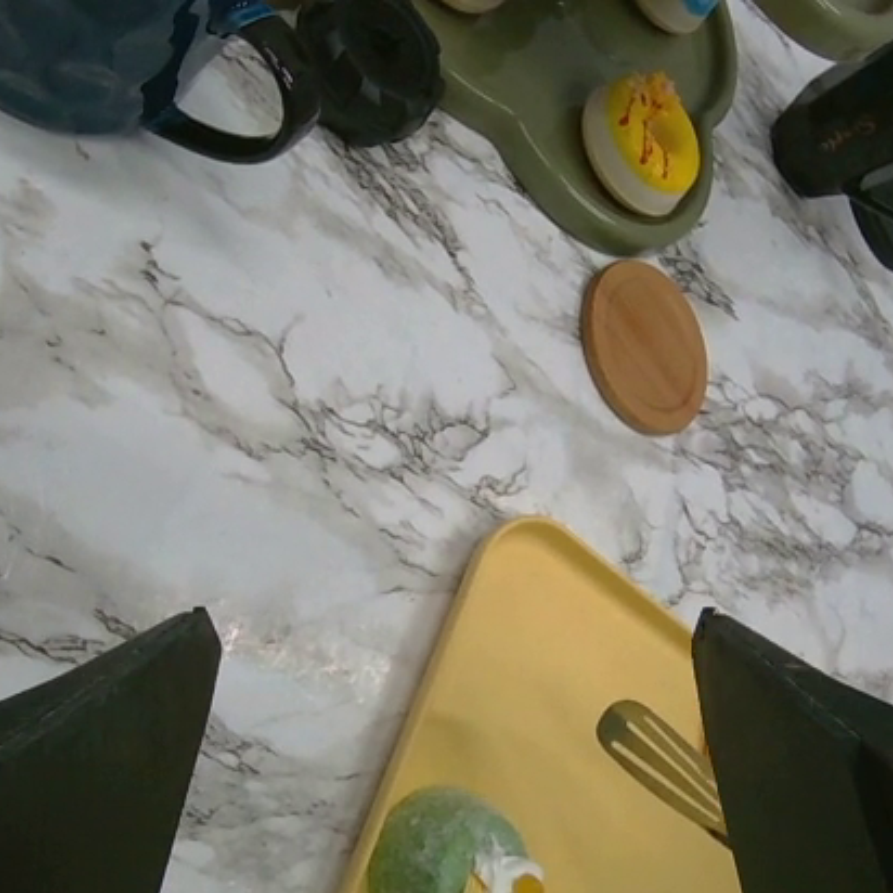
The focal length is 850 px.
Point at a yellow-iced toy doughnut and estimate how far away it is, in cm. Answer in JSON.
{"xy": [640, 135], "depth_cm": 40.4}
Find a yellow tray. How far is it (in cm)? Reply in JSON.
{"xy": [553, 638], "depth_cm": 35.8}
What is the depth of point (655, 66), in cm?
47.1
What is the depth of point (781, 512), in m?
0.49
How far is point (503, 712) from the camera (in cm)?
33.5
